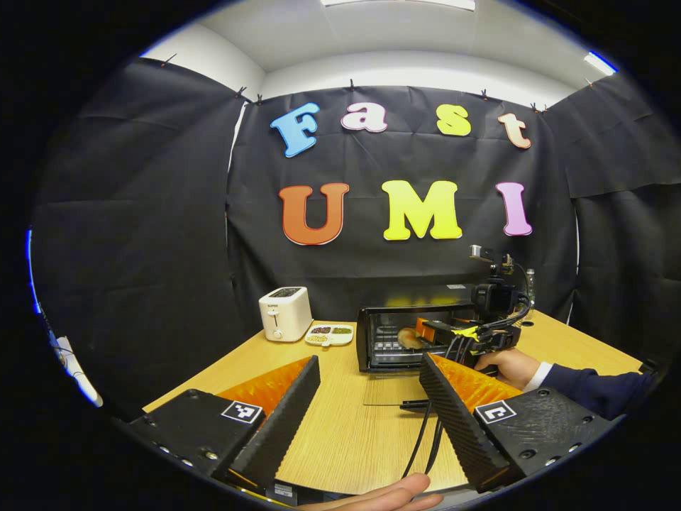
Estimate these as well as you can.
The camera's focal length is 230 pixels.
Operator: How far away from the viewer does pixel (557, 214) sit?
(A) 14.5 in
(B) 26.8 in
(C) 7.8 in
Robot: B
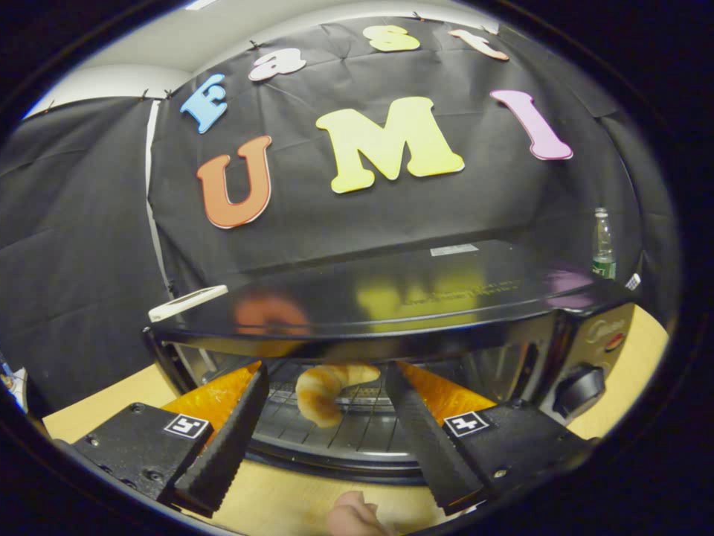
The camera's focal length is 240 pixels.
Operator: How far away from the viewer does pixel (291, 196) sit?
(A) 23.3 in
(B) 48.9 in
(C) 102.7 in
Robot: A
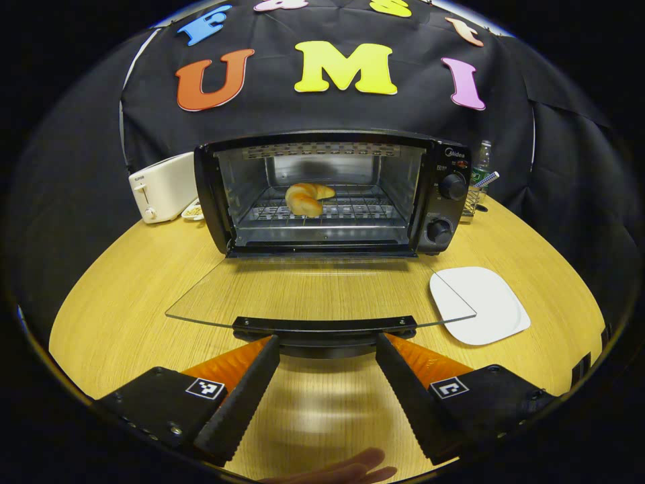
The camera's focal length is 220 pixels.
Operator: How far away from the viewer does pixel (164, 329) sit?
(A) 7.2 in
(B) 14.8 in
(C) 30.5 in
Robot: A
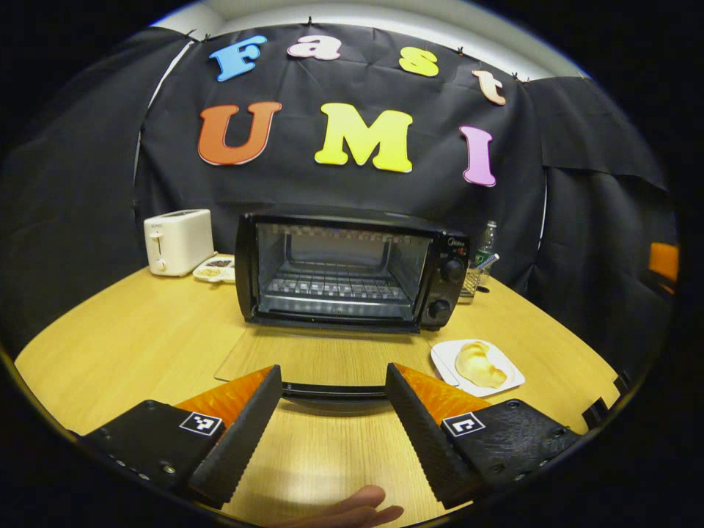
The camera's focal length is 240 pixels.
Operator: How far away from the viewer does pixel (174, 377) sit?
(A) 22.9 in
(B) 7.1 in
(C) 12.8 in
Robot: B
